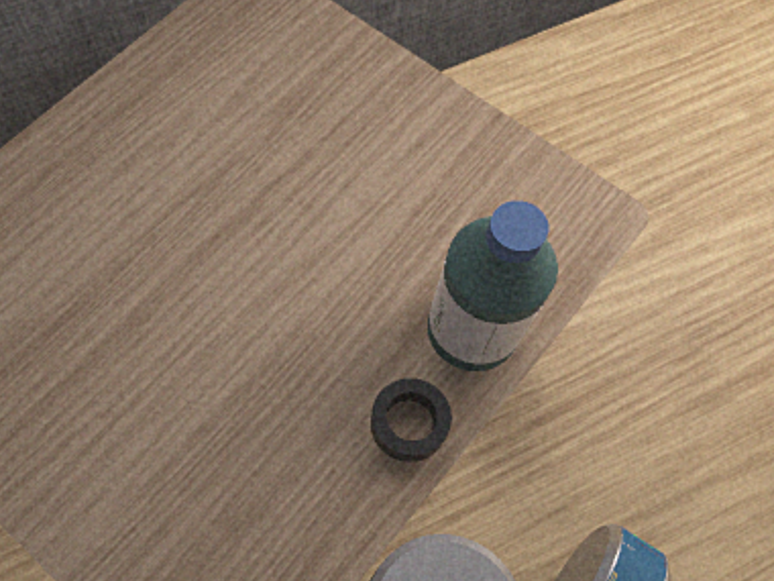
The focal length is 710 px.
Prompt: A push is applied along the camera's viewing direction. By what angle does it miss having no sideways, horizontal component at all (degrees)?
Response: ~27 deg.

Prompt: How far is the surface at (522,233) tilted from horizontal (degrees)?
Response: ~0 deg.

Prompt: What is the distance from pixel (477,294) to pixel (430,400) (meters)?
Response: ~0.09 metres.

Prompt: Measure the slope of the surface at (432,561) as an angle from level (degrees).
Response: ~0 deg.

